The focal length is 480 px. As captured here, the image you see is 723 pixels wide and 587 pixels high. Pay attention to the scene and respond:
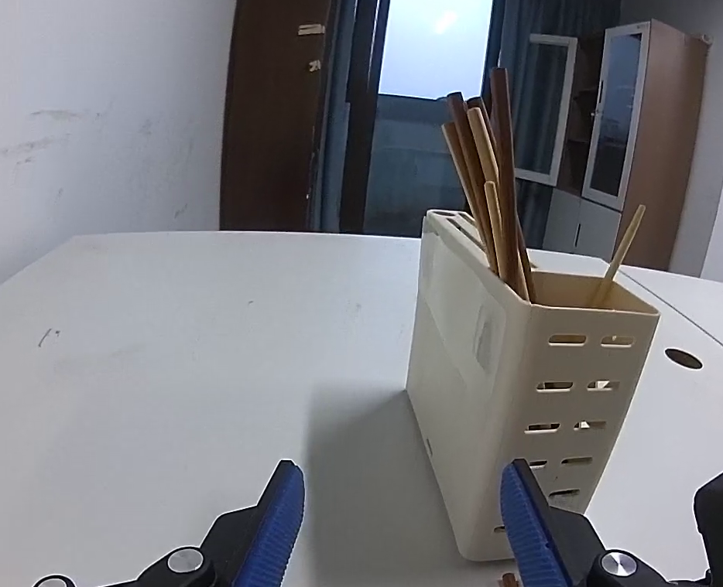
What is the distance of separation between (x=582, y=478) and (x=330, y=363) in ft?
0.883

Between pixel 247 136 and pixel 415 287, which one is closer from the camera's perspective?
pixel 415 287

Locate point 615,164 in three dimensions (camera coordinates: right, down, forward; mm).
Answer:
(1197, -662, 2005)

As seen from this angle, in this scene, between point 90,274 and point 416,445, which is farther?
point 90,274

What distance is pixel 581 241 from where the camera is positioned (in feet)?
7.601

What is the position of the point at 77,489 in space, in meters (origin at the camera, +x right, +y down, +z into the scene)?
(-0.190, 0.120, 0.252)

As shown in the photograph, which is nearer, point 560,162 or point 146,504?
point 146,504

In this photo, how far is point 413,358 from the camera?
0.356 meters

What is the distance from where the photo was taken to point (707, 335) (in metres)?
0.578

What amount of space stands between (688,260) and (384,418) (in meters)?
2.152

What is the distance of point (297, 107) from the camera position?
2001mm

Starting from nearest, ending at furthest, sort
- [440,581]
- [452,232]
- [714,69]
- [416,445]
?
1. [440,581]
2. [452,232]
3. [416,445]
4. [714,69]

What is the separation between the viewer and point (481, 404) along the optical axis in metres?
0.207

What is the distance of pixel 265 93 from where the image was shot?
197.4 centimetres

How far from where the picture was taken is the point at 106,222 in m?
1.049

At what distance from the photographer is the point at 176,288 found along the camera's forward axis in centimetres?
58.7

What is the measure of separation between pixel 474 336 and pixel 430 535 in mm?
121

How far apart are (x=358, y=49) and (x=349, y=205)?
1035 mm

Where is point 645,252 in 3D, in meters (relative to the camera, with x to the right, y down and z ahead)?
(1.358, -0.238, 1.998)

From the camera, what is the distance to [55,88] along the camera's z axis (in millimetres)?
732

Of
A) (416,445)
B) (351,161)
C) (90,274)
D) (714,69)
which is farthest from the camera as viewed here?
(351,161)

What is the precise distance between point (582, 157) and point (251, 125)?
1742 mm

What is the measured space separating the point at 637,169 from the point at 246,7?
1909 mm
